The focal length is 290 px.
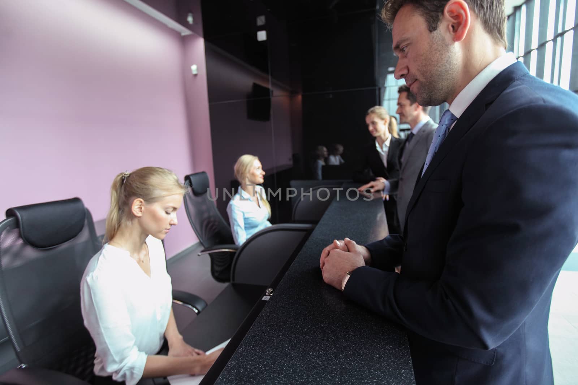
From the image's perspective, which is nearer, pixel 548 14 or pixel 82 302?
pixel 82 302

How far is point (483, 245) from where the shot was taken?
500 mm

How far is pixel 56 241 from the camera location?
130cm

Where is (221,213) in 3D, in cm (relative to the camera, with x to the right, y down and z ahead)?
(-110, 35, 473)

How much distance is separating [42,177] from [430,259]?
119 inches

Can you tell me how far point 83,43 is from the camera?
2809 mm

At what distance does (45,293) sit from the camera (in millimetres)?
1221

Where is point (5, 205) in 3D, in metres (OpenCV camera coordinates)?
(-2.16, 0.10, 2.21)

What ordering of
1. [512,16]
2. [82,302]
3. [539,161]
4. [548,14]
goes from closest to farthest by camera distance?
[539,161], [82,302], [548,14], [512,16]

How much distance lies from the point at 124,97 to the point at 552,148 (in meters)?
3.76

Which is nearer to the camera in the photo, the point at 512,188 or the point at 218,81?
the point at 512,188

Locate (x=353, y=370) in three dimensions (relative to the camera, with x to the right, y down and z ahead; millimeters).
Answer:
(123, 340, 555)

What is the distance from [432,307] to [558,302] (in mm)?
2684

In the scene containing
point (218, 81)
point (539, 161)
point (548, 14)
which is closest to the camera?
point (539, 161)

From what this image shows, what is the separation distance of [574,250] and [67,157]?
467cm

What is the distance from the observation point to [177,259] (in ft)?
13.3

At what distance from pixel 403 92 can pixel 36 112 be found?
122 inches

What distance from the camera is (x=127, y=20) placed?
3268 mm

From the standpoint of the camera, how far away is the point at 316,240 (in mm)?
1309

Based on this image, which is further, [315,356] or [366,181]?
[366,181]

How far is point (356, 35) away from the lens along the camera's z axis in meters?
3.75

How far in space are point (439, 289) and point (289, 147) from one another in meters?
3.75

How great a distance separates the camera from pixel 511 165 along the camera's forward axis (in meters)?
0.48
